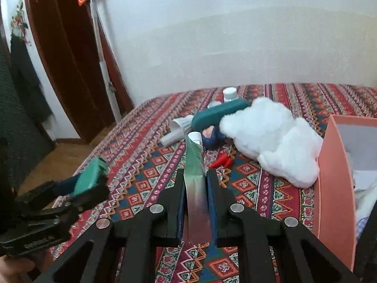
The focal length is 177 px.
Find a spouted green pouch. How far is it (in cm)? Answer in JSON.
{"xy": [194, 181], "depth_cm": 10.1}
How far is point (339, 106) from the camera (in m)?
0.41
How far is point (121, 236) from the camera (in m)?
0.06
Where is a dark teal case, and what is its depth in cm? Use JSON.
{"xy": [218, 112], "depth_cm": 44.7}
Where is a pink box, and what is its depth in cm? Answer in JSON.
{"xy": [335, 179], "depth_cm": 16.2}
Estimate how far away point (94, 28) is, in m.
0.70
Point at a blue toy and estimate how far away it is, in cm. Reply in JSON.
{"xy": [212, 138], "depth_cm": 41.0}
